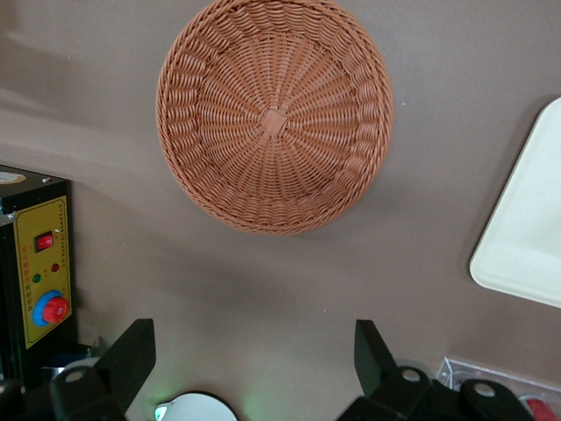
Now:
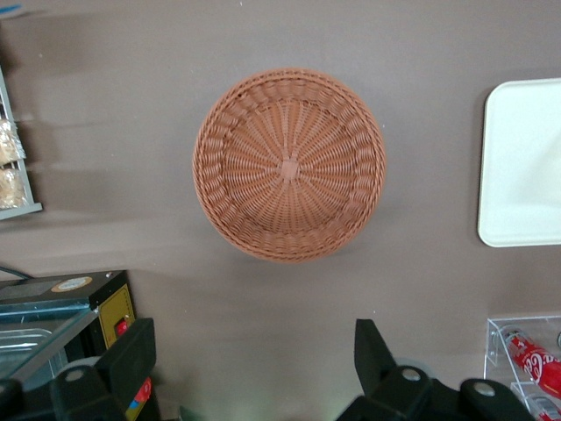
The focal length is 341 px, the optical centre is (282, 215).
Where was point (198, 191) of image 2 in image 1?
[158, 116]
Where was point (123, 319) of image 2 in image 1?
[49, 233]
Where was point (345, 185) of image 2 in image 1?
[334, 161]
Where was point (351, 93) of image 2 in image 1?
[373, 47]
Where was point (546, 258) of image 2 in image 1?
[536, 316]
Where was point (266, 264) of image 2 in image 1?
[222, 222]
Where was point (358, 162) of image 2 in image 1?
[357, 139]
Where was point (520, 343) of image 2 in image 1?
hidden
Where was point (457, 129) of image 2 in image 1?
[491, 135]
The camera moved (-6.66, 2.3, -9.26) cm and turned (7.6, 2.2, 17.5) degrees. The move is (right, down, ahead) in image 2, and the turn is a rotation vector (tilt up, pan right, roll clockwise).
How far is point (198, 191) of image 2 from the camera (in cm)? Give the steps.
In image 1: (158, 116)
Lens distortion: small
Without the rotation = (158, 116) rotated by (-7.6, -2.2, -17.5) degrees = (129, 205)
Parallax in x = 129 − 198 = -69 px
Pixels from centre = 129 − 282 = -153 px
Depth = (focal length × move right − pixels from centre × move ahead) ÷ parallax = (341 × (-6.66) − (-153) × (-9.26)) ÷ (-69) = (-2271.06 − 1416.78) ÷ (-69) = -3687.84 ÷ (-69) = 53.4 cm
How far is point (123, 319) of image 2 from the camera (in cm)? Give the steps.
In image 1: (49, 233)
Lens distortion: small
Without the rotation = (49, 233) rotated by (-7.6, -2.2, -17.5) degrees = (46, 355)
Parallax in x = 46 − 123 = -77 px
Pixels from centre = 46 − 282 = -236 px
Depth = (focal length × move right − pixels from centre × move ahead) ÷ parallax = (341 × (-6.66) − (-236) × (-9.26)) ÷ (-77) = (-2271.06 − 2185.36) ÷ (-77) = -4456.42 ÷ (-77) = 57.9 cm
